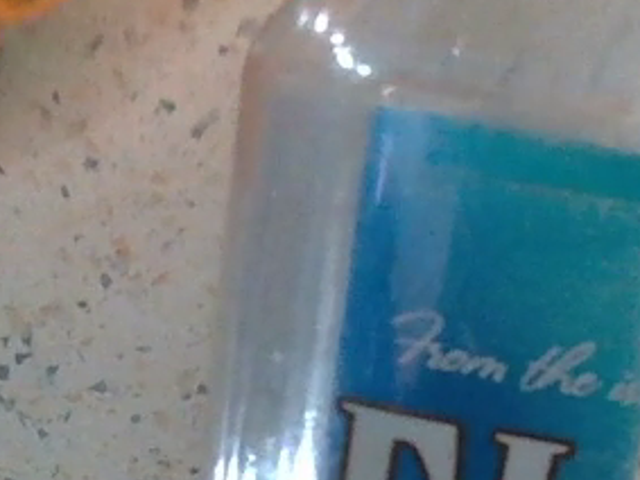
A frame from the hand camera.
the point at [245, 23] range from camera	13.7 centimeters.
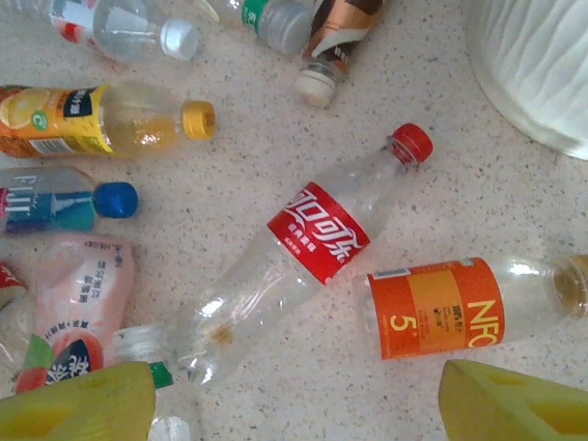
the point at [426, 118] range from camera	33.3 centimeters.
